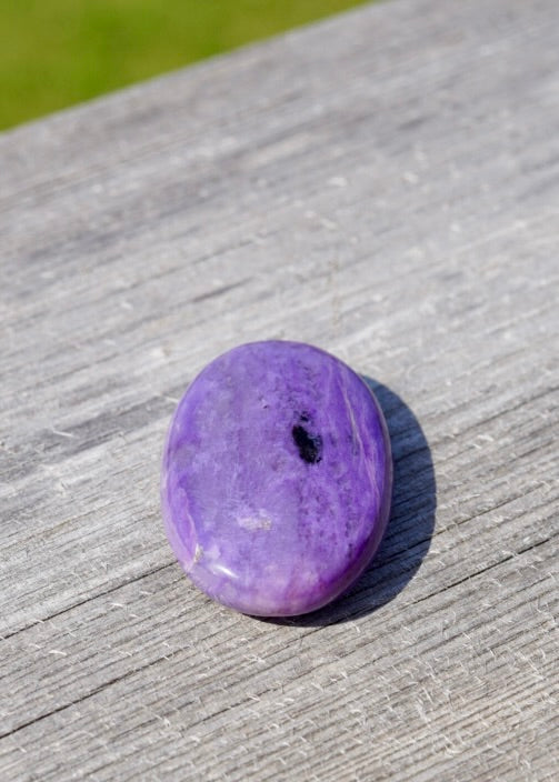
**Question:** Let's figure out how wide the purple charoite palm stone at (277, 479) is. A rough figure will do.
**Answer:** That'd be about 3 cm.

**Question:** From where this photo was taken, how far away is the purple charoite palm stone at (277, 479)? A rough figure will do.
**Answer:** Estimated at 21 cm.

